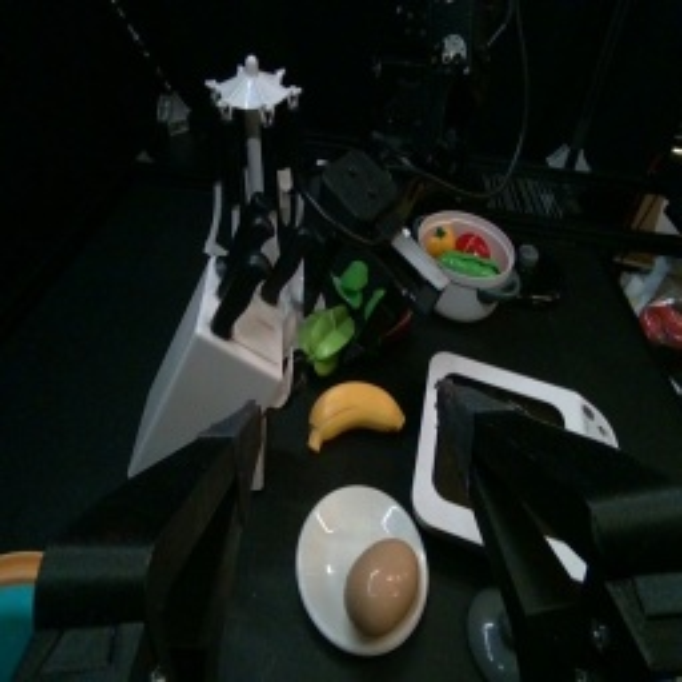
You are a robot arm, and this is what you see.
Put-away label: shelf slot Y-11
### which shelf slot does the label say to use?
Y-11

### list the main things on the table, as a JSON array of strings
["knife block with knives", "banana", "white plate", "brown egg", "pot with toy vegetables", "white-framed black panel", "green toy vegetable"]

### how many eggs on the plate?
just one

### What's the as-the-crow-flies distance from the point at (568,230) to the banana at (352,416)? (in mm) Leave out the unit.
522

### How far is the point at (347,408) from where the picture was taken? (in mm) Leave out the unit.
430

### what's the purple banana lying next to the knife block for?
the banana is yellow, not purple

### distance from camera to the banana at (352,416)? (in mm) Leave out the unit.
431

